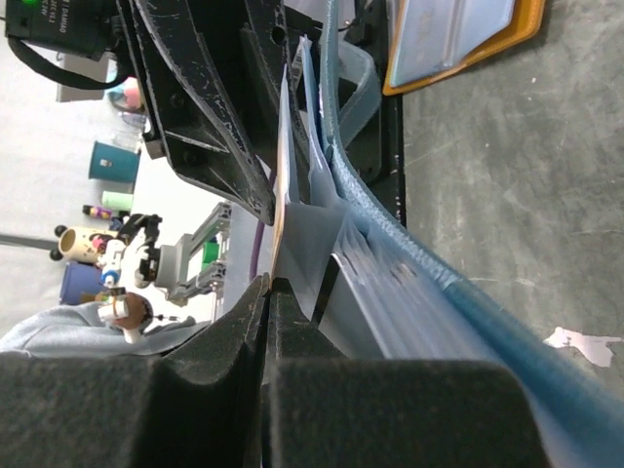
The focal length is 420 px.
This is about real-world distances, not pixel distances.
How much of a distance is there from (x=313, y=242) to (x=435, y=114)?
231 mm

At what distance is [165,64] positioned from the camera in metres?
0.193

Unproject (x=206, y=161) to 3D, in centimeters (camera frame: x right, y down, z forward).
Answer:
(-5.5, -3.8, 21.7)

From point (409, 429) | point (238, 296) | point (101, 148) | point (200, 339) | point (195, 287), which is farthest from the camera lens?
point (101, 148)

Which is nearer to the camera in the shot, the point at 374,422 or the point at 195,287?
the point at 374,422

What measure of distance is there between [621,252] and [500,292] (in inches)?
2.61

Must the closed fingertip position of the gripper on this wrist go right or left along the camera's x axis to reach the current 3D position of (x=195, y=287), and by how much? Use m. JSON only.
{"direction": "left", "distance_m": 0.253}

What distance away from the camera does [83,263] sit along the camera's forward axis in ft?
7.623

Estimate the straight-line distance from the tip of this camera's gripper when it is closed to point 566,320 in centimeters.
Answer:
15.6

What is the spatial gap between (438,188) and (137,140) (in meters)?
2.760

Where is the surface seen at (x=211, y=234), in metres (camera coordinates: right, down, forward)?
(-0.221, 0.001, 0.913)

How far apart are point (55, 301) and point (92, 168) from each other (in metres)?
0.831

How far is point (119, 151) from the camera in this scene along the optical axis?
2590mm

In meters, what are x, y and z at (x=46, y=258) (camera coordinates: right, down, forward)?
(-1.582, 0.148, 2.415)

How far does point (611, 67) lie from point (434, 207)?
5.16 inches

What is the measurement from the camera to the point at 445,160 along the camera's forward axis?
0.312 m

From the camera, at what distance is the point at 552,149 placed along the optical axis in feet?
0.775

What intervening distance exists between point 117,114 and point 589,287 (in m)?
2.962

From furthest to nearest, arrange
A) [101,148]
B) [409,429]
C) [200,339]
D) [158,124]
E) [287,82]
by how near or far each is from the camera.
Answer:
1. [101,148]
2. [158,124]
3. [287,82]
4. [200,339]
5. [409,429]

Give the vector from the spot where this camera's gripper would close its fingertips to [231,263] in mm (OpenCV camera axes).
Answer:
(-132, 36, 612)

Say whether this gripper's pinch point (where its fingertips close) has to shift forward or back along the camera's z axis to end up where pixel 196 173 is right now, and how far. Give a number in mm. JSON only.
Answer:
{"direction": "forward", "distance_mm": 65}

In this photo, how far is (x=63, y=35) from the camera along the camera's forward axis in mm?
226

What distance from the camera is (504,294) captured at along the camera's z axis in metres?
0.248

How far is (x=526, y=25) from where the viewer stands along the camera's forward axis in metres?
0.249

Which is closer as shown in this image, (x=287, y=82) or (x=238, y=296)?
(x=287, y=82)

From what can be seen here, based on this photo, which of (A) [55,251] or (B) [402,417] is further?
(A) [55,251]

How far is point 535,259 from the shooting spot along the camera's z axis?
23.4 centimetres
